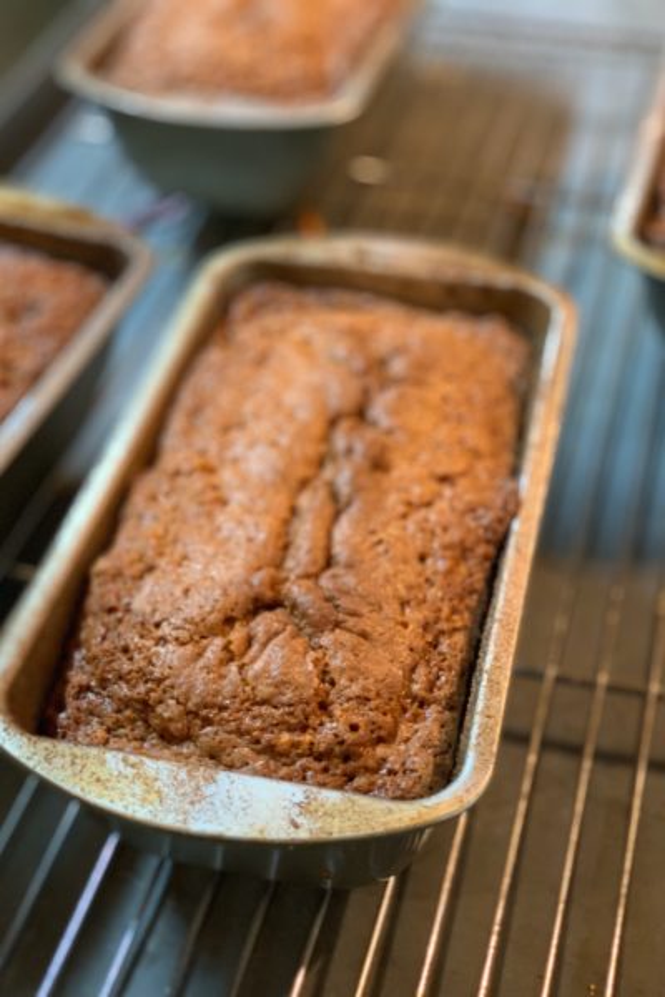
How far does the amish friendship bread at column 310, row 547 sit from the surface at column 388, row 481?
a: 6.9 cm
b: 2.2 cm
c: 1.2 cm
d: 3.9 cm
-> d
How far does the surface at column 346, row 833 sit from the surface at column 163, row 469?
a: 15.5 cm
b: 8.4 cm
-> a
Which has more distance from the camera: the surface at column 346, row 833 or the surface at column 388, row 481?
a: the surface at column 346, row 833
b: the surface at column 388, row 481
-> b
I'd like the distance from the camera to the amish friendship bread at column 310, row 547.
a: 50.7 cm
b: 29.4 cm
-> a
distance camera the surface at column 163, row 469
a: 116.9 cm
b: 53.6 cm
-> b
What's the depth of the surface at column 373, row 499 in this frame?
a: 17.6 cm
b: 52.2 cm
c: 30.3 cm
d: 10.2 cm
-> b
